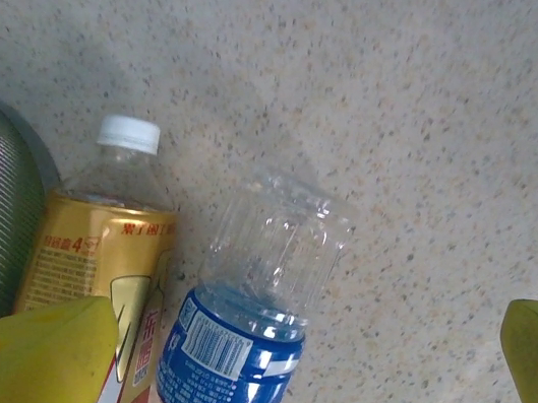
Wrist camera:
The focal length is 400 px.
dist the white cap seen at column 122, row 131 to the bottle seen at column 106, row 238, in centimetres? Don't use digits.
six centimetres
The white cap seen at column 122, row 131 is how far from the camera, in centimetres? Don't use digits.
twenty centimetres
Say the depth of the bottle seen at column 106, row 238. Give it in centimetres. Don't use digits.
eighteen centimetres
